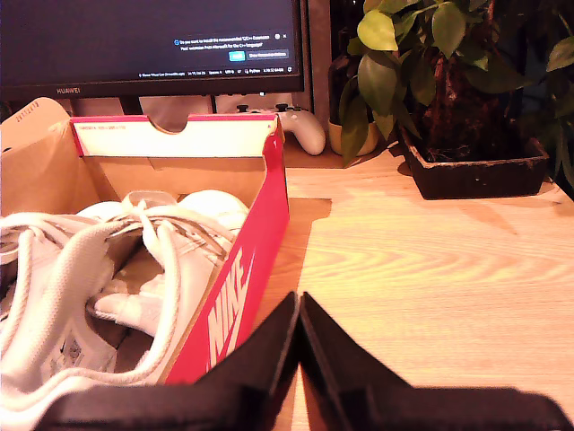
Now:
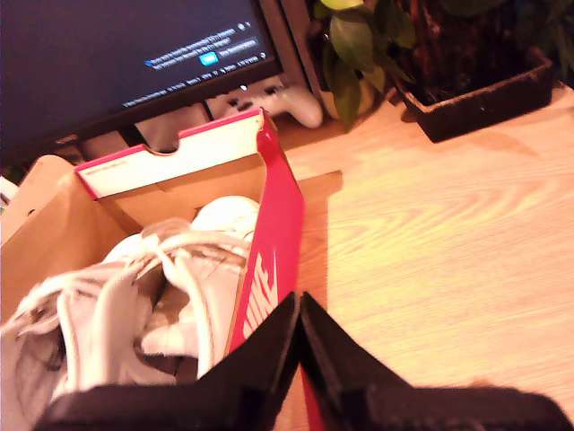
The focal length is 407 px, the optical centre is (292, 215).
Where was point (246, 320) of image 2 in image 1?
[213, 307]
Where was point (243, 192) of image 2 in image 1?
[232, 191]
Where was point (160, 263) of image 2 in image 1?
[140, 227]
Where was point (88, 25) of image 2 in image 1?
out of view
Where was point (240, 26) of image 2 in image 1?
[276, 36]
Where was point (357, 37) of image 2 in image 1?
[382, 80]
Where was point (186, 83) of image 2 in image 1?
[208, 72]
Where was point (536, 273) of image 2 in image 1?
[499, 340]
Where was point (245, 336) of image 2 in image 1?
[208, 323]
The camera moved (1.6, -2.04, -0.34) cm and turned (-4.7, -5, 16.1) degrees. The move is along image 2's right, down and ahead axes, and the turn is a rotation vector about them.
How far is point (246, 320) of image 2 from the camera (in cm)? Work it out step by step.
In image 1: (213, 307)
Lens distortion: small
Without the rotation = (213, 307) rotated by (4.7, 5, -16.1) degrees = (273, 285)
Disparity in y = 285 − 320 = -35 px
Pixels from centre = 285 − 215 = 70 px
Depth = (focal length × move down − pixels from centre × move ahead) / disparity = (407 × (-2.04) − 70 × (-0.34)) / (-35) = (-830.28 − (-23.8)) / (-35) = -806.48 / (-35) = 23.0 cm
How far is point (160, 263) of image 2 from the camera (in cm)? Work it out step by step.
In image 1: (140, 227)
Lens distortion: small
Without the rotation = (140, 227) rotated by (4.7, 5, -16.1) degrees = (184, 230)
Disparity in y = 230 − 263 = -33 px
Pixels from centre = 230 − 215 = 15 px
Depth = (focal length × move down − pixels from centre × move ahead) / disparity = (407 × (-2.04) − 15 × (-0.34)) / (-33) = (-830.28 − (-5.1)) / (-33) = -825.18 / (-33) = 25.0 cm
